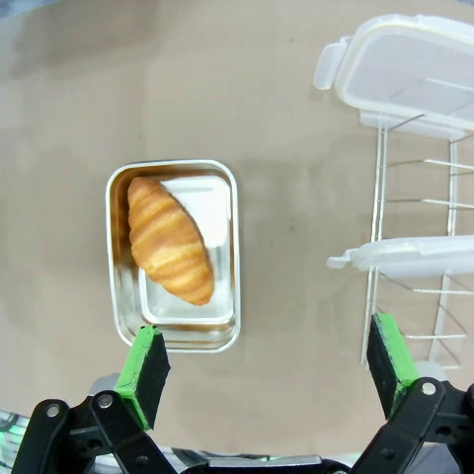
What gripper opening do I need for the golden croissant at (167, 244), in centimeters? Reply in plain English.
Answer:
From the image, the width of the golden croissant at (167, 244) is estimated at 6.8 cm.
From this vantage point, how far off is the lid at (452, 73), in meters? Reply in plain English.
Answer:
The camera is separated from the lid at (452, 73) by 0.243 m.
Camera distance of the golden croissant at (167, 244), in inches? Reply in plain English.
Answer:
Measured from the camera, the golden croissant at (167, 244) is 13.2 in away.
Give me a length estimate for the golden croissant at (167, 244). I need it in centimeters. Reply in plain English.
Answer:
At full length, the golden croissant at (167, 244) measures close to 13.1 cm.
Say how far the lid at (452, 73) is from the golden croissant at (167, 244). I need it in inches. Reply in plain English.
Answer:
Measured point to point, the lid at (452, 73) and the golden croissant at (167, 244) are 11.7 in apart.
